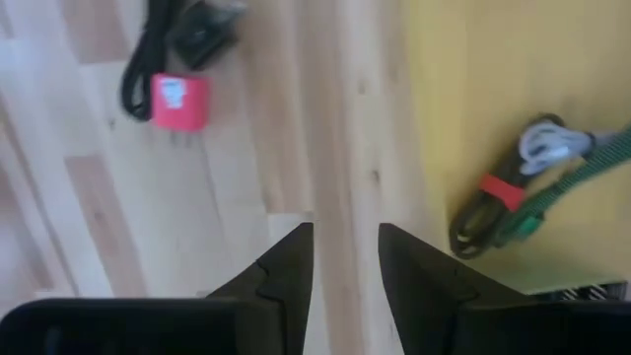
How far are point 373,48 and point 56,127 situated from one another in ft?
0.91

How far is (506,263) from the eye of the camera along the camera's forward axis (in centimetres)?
25.8

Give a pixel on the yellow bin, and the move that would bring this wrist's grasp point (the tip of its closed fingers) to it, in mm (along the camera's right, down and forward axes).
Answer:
[513,118], offset (147, -67, 146)

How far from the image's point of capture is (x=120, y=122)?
0.27 m

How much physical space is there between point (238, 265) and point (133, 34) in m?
0.22

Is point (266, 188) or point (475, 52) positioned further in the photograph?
point (266, 188)

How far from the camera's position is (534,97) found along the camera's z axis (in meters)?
0.25

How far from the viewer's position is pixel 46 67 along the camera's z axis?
0.854ft

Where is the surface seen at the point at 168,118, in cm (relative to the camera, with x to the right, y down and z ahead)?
(-11.0, -4.5, 23.5)

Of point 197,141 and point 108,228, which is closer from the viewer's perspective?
point 197,141

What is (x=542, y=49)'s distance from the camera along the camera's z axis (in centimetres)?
23.8

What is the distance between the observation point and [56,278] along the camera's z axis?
0.33 metres

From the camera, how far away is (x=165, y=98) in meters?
0.23

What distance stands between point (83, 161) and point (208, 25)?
178 mm

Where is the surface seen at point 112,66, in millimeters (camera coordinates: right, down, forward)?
(-166, -92, 258)

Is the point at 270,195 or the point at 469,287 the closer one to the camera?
the point at 469,287

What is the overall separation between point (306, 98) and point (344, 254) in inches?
5.86

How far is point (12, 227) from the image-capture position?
31.2cm
